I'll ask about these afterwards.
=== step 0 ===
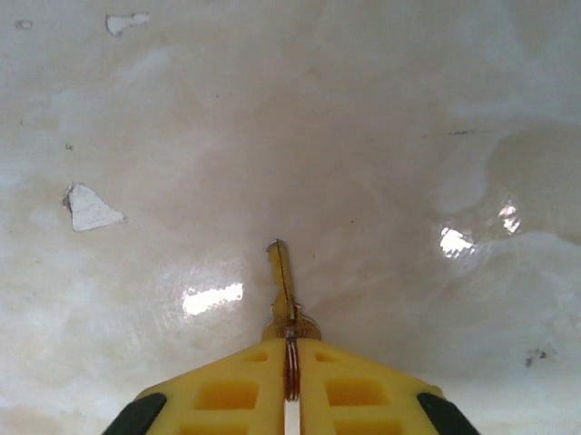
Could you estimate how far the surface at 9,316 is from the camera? about 10.8 cm
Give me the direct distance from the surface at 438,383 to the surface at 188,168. about 8.5 cm
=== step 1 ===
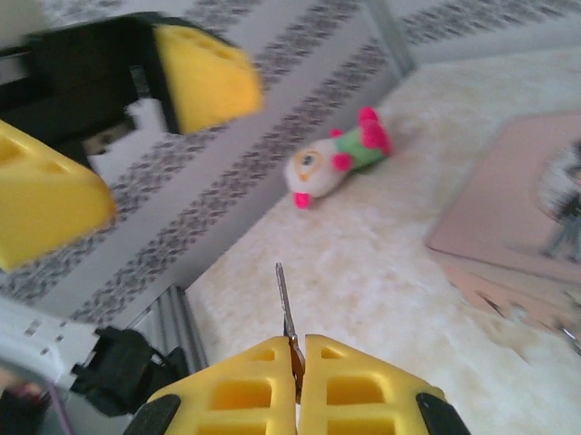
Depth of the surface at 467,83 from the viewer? about 62.3 cm
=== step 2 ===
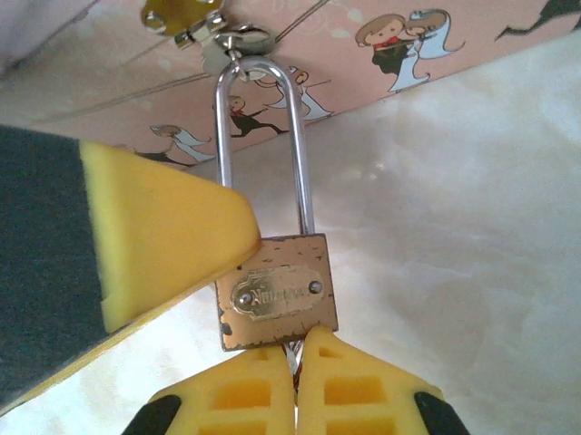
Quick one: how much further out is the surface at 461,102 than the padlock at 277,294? about 3.4 cm
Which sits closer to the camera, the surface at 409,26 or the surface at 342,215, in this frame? the surface at 409,26
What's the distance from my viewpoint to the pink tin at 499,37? about 10.8 cm
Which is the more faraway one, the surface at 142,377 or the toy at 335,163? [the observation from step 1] the toy at 335,163
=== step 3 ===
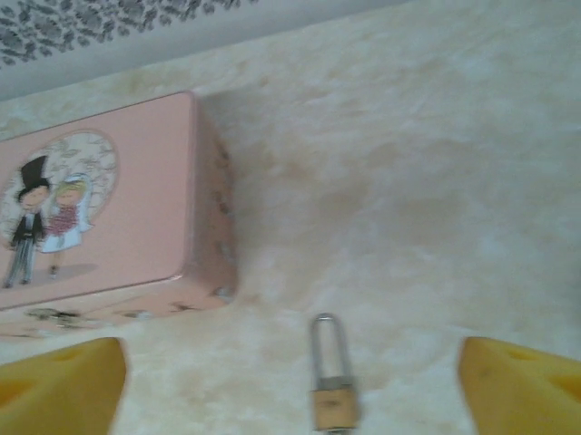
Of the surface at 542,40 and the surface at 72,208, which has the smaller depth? the surface at 72,208
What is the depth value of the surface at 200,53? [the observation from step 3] about 47.4 cm
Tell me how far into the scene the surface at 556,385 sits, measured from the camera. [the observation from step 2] about 9.7 cm
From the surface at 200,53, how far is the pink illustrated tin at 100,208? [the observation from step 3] about 29.4 cm
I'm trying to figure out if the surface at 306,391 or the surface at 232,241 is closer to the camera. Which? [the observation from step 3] the surface at 306,391
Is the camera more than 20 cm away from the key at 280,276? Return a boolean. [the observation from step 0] false
